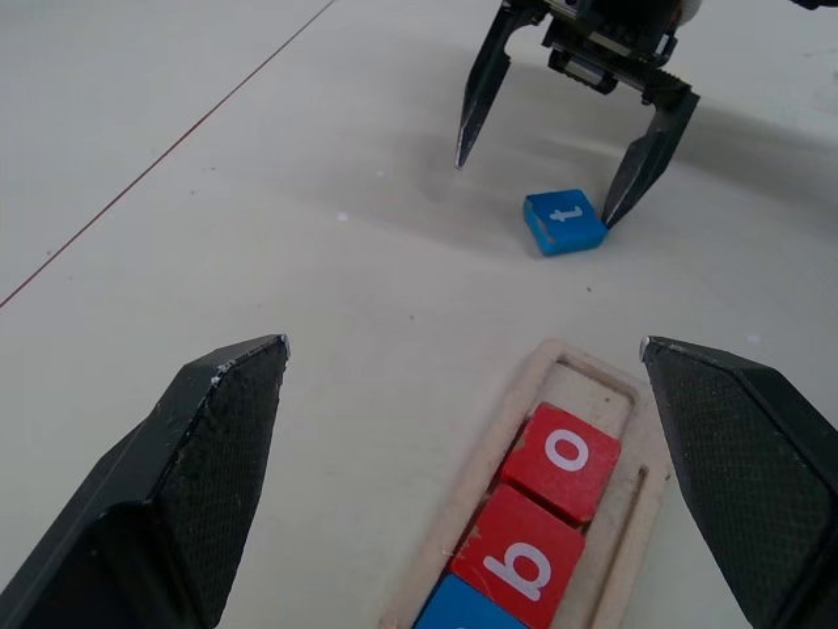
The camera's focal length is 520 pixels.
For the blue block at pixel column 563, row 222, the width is 3 cm.
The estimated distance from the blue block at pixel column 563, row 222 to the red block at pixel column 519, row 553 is 14 cm.
